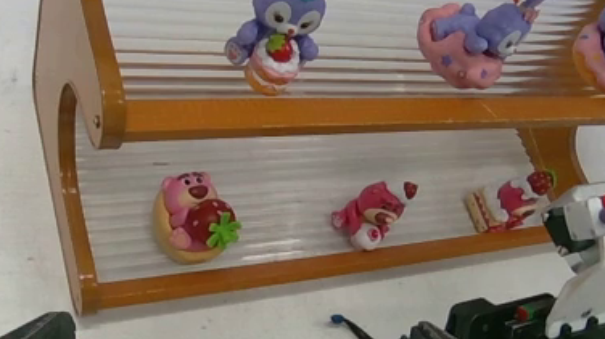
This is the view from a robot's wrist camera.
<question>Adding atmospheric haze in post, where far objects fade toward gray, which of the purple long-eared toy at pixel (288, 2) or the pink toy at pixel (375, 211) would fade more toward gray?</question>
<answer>the pink toy</answer>
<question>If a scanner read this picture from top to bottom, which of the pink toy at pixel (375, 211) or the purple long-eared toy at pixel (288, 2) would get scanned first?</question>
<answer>the purple long-eared toy</answer>
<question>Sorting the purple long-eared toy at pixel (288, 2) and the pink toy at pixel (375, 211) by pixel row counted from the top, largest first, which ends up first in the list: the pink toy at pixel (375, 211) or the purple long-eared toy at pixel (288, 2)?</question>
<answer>the pink toy</answer>
